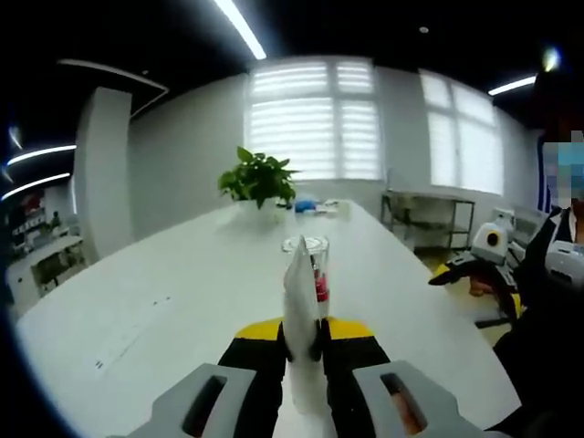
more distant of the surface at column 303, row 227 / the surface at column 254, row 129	The surface at column 254, row 129.
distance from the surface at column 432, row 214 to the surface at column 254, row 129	249 cm.
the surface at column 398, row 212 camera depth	195 cm.
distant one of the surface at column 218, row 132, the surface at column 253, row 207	The surface at column 218, row 132.
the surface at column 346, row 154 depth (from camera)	214 cm.
